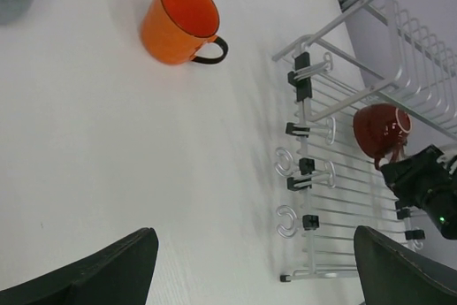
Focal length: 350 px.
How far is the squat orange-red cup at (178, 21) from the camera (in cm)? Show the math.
Actual span ≈ 10.5 cm
Edges: (142, 21), (218, 21)
Apparent span = 218 - 142 = 76 px
Distance from the camera = focal length × actual span / apparent span = 350 × 10.5 / 76 = 48.4 cm
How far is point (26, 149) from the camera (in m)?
0.38
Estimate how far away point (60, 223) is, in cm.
38.5
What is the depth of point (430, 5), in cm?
76.5
